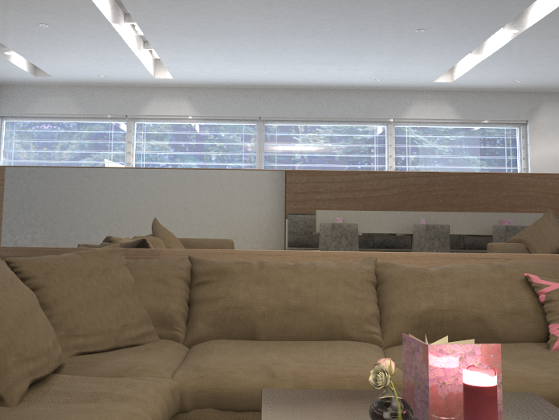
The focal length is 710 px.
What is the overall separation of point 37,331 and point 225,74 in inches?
270

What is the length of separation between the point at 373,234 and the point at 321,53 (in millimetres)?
4715

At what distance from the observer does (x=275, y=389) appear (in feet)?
5.78

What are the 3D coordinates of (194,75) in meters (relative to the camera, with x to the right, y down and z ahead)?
(-1.03, -1.63, 8.49)

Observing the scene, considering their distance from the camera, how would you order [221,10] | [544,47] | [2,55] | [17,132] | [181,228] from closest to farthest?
1. [181,228]
2. [221,10]
3. [544,47]
4. [2,55]
5. [17,132]

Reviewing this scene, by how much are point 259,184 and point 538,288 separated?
1.09 metres

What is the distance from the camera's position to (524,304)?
2.53 meters

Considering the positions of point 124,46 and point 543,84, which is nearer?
point 124,46

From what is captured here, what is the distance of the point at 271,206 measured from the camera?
2.87m

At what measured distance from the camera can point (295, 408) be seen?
1.60 meters

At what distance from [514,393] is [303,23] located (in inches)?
190

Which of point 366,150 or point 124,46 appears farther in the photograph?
point 366,150

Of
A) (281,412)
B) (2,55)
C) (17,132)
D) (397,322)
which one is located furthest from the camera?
(17,132)

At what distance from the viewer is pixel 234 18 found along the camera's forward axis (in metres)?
5.98

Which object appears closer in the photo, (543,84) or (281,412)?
(281,412)

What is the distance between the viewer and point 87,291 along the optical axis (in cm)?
227

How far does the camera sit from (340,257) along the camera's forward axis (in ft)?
9.41

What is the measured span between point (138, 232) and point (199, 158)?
6688 millimetres

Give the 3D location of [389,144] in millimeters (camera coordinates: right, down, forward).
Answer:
(1471, -873, 9456)

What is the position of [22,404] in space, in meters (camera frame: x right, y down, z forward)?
(-0.58, 0.44, 1.67)

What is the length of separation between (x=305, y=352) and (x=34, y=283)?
87 cm

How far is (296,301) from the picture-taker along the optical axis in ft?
8.23

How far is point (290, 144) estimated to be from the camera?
31.2 ft
